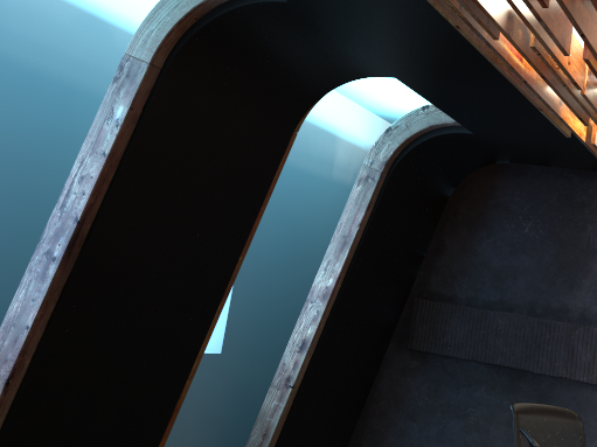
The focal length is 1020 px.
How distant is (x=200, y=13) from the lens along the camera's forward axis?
5.15 metres

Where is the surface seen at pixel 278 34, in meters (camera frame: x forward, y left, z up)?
(5.53, 0.11, 1.03)

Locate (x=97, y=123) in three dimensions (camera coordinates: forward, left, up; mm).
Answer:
(5240, 1023, 511)

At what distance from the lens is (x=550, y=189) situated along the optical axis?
9.18 m

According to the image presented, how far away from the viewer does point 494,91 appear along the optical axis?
626 cm

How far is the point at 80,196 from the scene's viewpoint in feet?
17.1

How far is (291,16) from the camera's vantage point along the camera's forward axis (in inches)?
207

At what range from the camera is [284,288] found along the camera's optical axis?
951cm

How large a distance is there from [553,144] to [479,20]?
3739 mm

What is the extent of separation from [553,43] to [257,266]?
476 centimetres

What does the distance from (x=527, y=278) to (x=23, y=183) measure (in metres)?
4.76

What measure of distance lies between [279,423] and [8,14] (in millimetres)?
3930

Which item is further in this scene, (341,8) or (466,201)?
(466,201)

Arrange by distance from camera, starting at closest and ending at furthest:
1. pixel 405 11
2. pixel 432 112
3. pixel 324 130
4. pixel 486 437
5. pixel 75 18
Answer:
pixel 405 11
pixel 75 18
pixel 432 112
pixel 486 437
pixel 324 130

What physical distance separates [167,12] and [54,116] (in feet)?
5.01

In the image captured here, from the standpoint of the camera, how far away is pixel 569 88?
17.5 ft

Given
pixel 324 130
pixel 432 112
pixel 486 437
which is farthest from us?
pixel 324 130

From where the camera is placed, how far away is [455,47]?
533 centimetres

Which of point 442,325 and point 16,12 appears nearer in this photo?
point 16,12

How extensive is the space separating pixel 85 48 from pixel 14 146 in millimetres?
840

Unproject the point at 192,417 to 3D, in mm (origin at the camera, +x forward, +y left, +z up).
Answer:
(8357, 816, -1463)

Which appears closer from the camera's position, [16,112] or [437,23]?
[437,23]

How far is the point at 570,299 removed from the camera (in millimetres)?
9015
